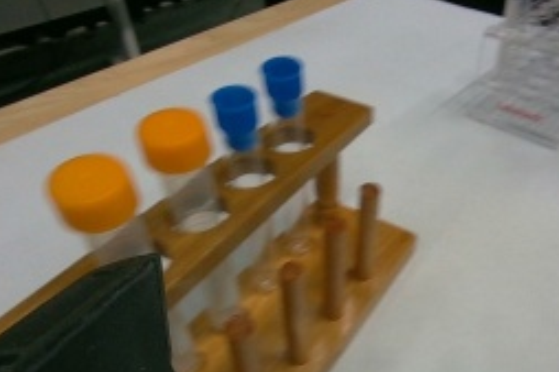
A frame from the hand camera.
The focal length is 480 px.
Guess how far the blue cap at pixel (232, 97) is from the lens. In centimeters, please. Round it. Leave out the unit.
17
